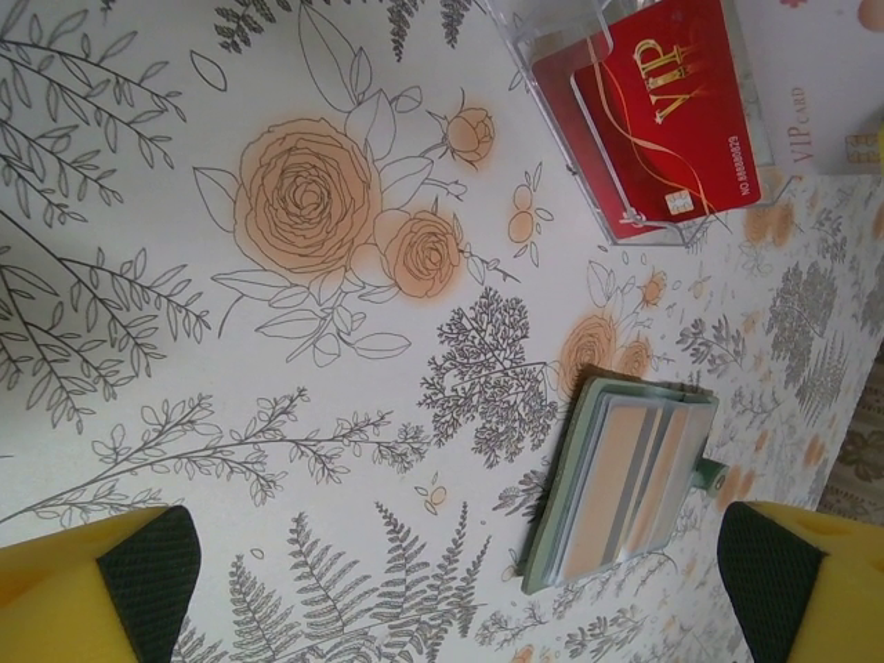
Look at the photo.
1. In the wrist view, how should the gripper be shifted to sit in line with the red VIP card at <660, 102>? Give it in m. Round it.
0.07 m to the right, then 0.06 m up
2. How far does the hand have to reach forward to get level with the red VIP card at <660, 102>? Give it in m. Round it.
0.12 m
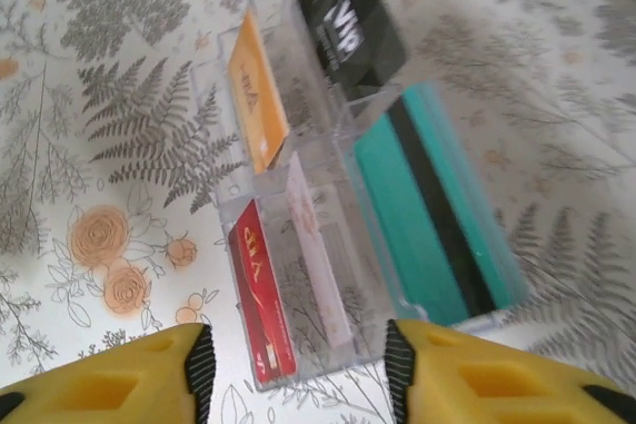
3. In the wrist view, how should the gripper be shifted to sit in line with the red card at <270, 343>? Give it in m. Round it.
0.01 m to the left, then 0.09 m down
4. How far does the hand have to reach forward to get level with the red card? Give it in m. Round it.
0.09 m
